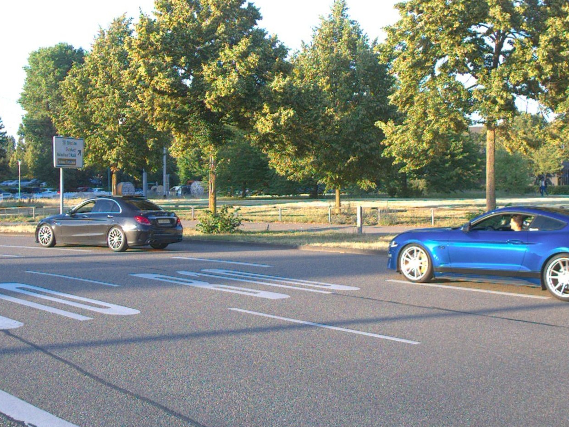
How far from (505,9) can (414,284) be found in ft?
25.6

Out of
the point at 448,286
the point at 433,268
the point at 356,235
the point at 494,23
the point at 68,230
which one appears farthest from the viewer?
the point at 356,235

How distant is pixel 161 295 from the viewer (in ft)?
35.3

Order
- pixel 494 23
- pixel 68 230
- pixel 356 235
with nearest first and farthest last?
pixel 494 23, pixel 68 230, pixel 356 235

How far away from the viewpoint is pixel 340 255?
17.8 m

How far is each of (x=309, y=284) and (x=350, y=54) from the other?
20.5 m

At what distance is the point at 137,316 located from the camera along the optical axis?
892 centimetres

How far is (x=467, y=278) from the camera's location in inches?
504

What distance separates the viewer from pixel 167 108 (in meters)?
25.6

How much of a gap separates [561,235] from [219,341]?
636 centimetres

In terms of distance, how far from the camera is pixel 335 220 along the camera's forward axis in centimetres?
3033

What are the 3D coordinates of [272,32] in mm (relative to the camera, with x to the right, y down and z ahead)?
(-426, -6025, 25676)

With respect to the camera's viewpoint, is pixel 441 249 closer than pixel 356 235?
Yes

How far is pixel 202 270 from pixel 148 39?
11.6 m

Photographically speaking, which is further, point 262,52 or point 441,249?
point 262,52

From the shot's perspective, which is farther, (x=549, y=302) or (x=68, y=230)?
(x=68, y=230)

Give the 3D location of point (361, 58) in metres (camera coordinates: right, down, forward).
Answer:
(3.15, -6.10, 30.75)

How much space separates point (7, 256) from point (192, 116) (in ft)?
34.2

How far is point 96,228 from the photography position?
1966cm

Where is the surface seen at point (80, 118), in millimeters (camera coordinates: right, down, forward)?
(-10827, -4783, 38500)

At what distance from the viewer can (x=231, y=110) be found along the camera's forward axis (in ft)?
80.4

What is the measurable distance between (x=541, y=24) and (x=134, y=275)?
11527 millimetres

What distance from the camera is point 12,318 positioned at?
859cm
